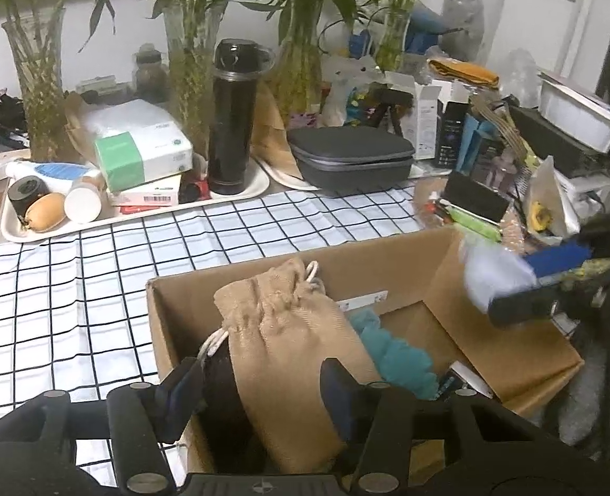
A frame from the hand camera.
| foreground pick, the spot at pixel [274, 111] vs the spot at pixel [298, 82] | The spot at pixel [274, 111] |
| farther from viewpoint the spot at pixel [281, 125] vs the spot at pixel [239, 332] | The spot at pixel [281, 125] |
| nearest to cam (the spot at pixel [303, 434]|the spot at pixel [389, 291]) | The spot at pixel [303, 434] |
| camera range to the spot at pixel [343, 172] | 60.2cm |
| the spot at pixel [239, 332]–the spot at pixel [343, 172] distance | 42.5cm |
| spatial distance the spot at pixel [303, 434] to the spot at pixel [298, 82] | 66.9cm |
